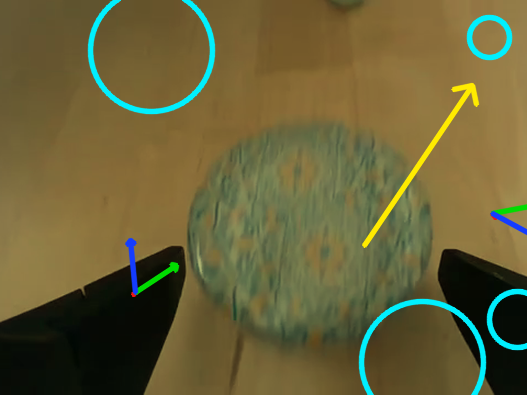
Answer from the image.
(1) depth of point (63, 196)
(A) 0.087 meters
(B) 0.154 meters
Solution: B
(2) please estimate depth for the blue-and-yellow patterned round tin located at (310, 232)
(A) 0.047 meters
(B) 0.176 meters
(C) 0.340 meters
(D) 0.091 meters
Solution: D
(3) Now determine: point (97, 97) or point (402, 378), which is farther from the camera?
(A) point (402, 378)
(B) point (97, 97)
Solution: B
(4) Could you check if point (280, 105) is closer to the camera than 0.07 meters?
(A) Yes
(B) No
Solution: B
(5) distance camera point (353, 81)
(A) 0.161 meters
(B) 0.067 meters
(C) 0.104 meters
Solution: A
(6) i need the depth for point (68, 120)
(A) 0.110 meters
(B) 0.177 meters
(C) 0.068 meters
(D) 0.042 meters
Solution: B
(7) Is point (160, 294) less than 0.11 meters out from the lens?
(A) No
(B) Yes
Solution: B
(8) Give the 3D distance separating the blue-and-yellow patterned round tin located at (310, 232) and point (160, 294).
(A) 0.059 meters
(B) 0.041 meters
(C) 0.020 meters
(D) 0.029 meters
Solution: B
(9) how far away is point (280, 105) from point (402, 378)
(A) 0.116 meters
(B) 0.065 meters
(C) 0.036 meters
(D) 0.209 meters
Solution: A
